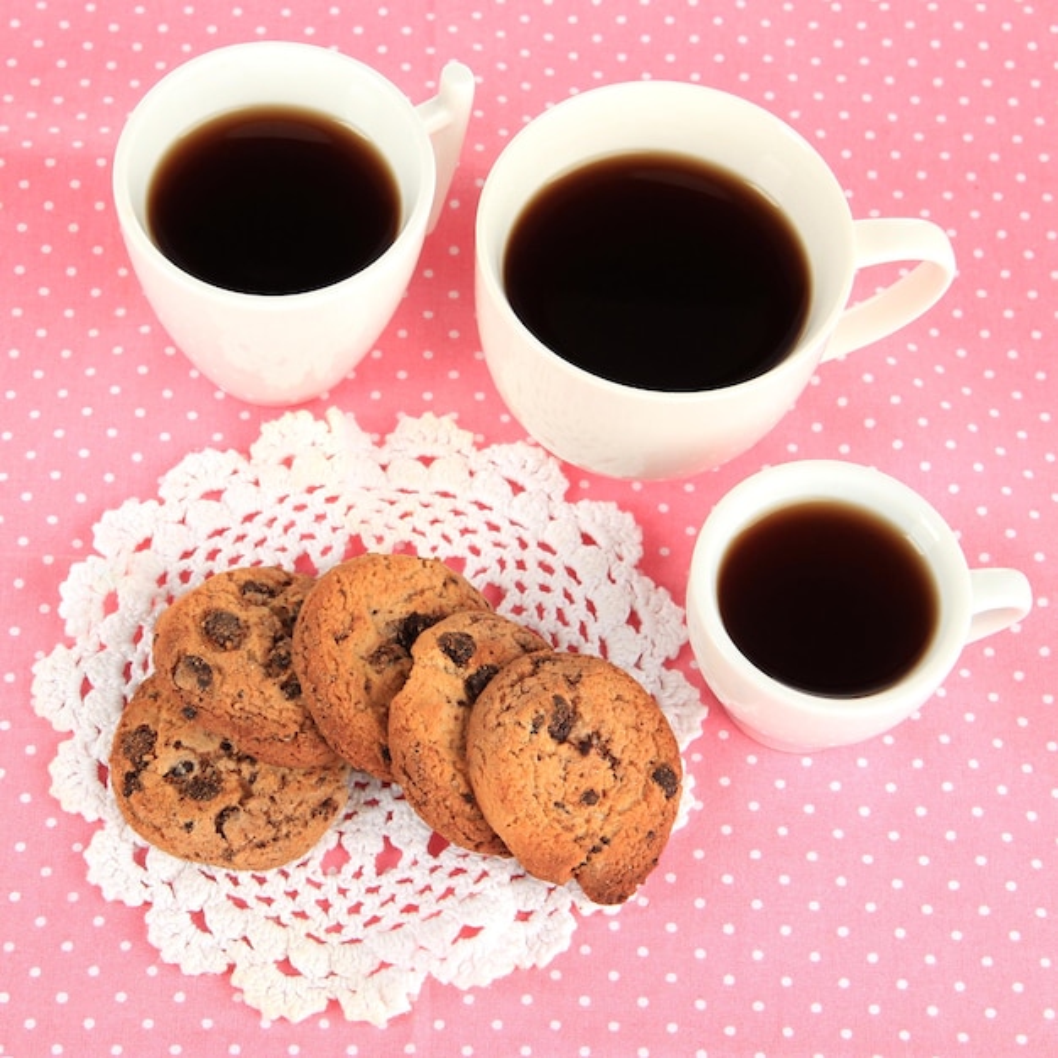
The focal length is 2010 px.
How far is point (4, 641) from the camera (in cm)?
53.5
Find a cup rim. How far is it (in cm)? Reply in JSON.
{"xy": [499, 242], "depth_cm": 51.1}
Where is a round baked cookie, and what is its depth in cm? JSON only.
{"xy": [575, 771], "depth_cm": 48.0}
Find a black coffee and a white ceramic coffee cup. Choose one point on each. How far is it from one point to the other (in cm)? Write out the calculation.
Black coffee: pixel (659, 272), depth: about 52.6 cm
White ceramic coffee cup: pixel (714, 413), depth: about 48.9 cm
Difference across the image: about 4.0 cm
Depth difference = 52.6 - 48.9 = 3.7 cm
Distance = sqrt(difference across the image^2 + depth difference^2) = sqrt(4.0^2 + 3.7^2) = 5.4 cm
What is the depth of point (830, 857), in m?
0.534
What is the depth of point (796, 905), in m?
0.531
